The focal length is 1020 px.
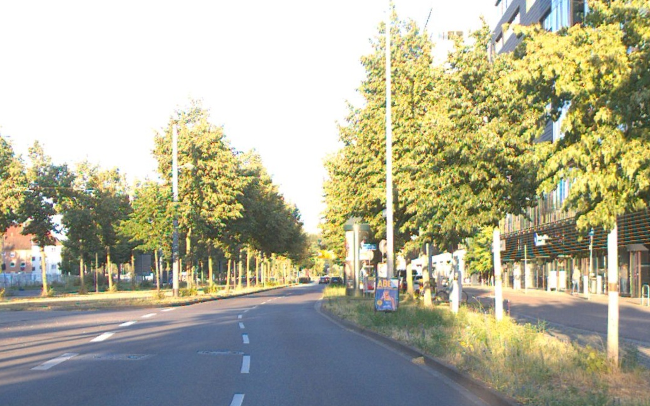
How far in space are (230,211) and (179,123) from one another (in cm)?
555

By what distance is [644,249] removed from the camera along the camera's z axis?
176ft

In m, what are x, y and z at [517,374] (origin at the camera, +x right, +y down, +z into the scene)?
(2.56, 2.17, 13.35)

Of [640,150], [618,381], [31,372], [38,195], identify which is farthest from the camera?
[38,195]

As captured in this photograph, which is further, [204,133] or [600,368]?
[204,133]

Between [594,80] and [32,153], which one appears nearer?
[594,80]

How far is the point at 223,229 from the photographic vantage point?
2725 inches

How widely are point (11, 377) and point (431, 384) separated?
594 centimetres

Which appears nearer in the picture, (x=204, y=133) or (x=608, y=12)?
(x=608, y=12)

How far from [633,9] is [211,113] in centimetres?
4953

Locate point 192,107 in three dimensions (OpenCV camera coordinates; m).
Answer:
(-7.73, -5.31, 60.28)

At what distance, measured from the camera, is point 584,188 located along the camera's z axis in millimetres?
11181

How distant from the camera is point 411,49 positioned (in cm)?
3903

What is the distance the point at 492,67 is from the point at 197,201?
39587 millimetres

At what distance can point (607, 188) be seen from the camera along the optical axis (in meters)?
11.3

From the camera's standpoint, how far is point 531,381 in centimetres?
1108

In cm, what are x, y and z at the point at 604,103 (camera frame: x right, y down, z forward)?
(365, -124, 1330)

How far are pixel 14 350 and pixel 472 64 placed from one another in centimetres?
1042

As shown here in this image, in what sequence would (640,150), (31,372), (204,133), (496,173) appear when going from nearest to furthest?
(640,150), (31,372), (496,173), (204,133)

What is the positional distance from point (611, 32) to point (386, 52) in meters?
25.3

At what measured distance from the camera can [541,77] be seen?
11.8 metres

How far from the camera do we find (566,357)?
15102 millimetres

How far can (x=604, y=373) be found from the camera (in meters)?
12.5
